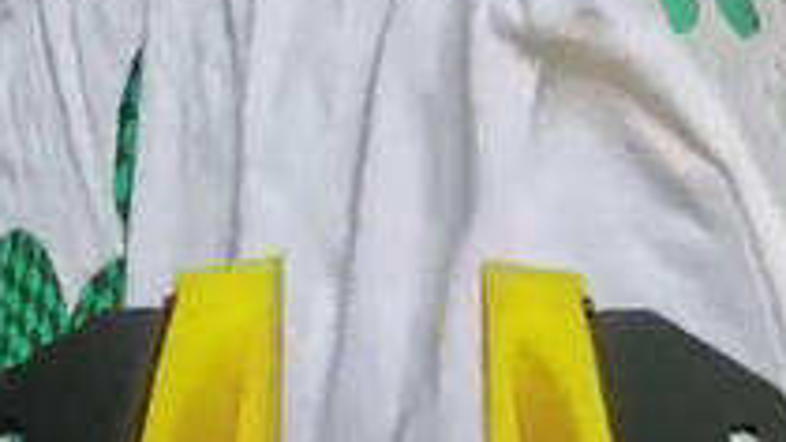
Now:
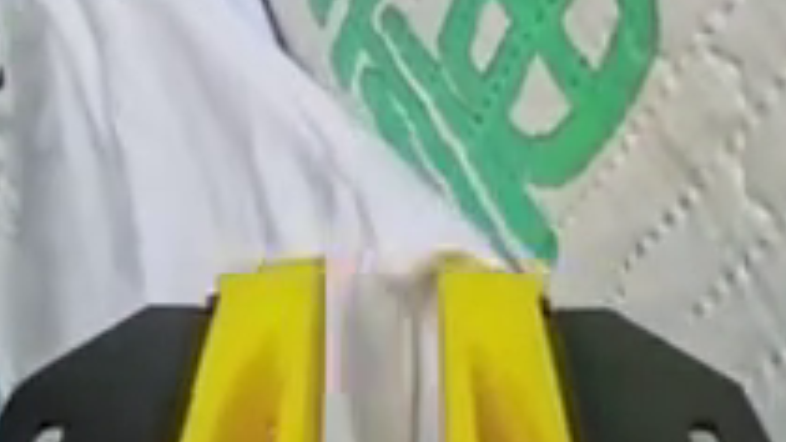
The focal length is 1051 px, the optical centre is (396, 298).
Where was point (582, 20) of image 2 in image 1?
out of view
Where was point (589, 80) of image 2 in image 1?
out of view
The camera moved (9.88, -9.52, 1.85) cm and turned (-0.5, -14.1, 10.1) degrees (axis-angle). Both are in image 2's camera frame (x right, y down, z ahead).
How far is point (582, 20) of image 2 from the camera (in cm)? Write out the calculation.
Match in image 1: out of view, so can't triangulate
Depth by eye ≈ 16.0 cm
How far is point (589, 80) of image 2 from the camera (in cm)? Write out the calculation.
Match in image 1: out of view, so can't triangulate
Depth by eye ≈ 16.2 cm
